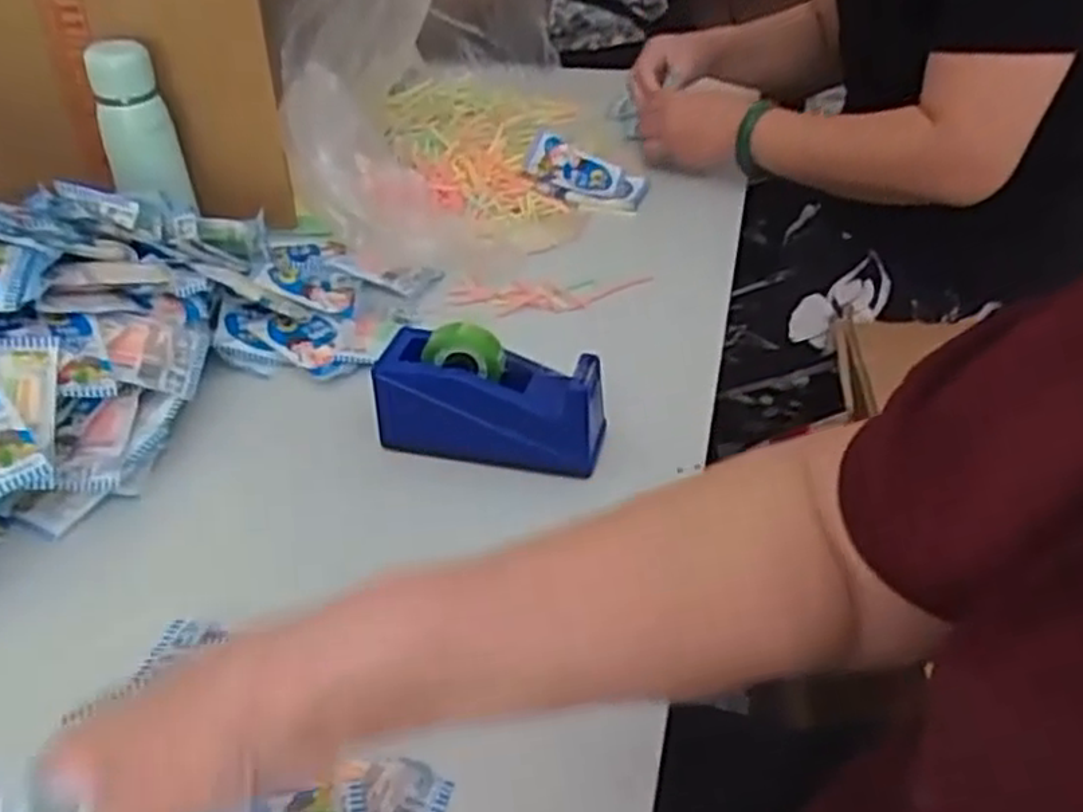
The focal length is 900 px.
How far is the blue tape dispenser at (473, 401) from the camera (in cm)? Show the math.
Edges: (371, 379), (604, 414)
Real size ~ 15.7 cm
Apparent size = sqrt((604 - 371)**2 + (414 - 379)**2) = 236 px
Distance = focal length * real size / apparent size = 900 * 15.7 / 236 = 59.9 cm
